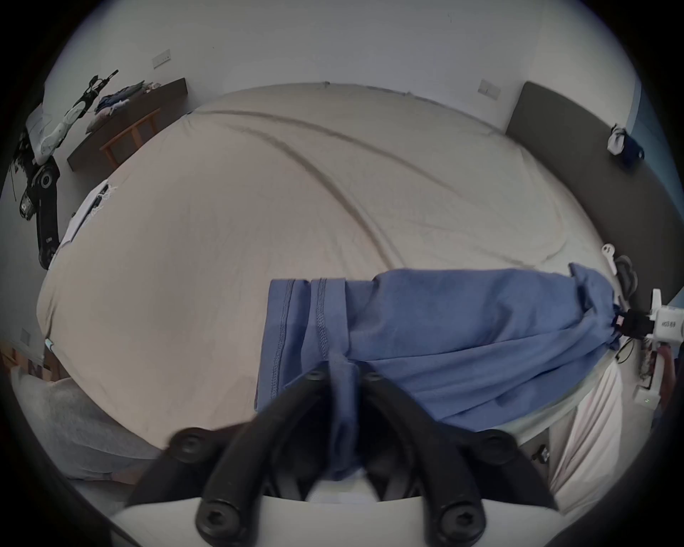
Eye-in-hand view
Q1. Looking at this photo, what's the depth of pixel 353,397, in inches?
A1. The depth is 3.2 in.

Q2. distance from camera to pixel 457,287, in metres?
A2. The depth is 0.157 m.

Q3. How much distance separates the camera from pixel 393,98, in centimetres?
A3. 69.8 cm, roughly.

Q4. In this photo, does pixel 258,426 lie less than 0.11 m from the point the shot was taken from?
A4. yes

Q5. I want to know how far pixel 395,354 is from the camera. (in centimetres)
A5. About 13.0 cm from the camera.

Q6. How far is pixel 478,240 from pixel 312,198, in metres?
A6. Roughly 0.216 m.

